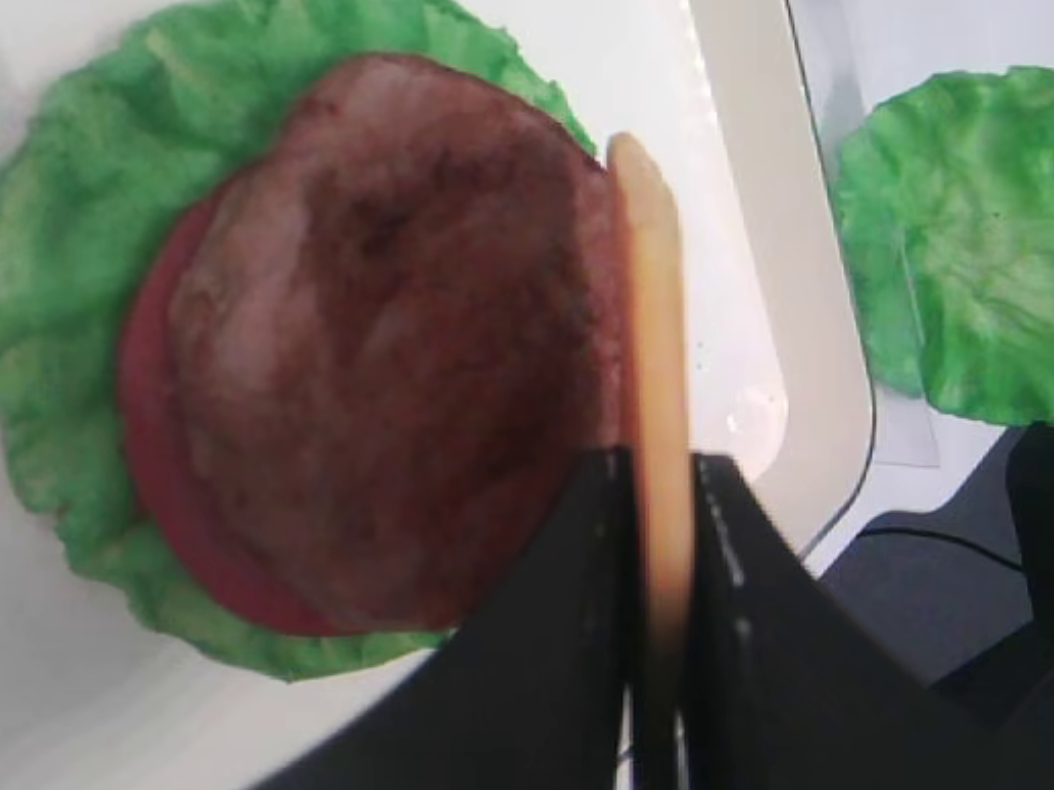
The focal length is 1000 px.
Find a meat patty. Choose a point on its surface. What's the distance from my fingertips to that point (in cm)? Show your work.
Where the fingertips would meet: pixel (656, 495), depth ≈ 12.1 cm
Meat patty: pixel (393, 309), depth ≈ 14.8 cm
Ahead = object depth − fingertip depth = 14.8 − 12.1 = 2.7 cm
Right of the fingertips ≈ -3.9 cm
Down from the fingertips ≈ -2.1 cm
Total distance = √(ahead² + right² + down²) = √(2.7² + (-3.9)² + (-2.1)²) = 5.2 cm
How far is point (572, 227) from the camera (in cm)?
17.7
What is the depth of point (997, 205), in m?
0.302
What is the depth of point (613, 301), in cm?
18.3
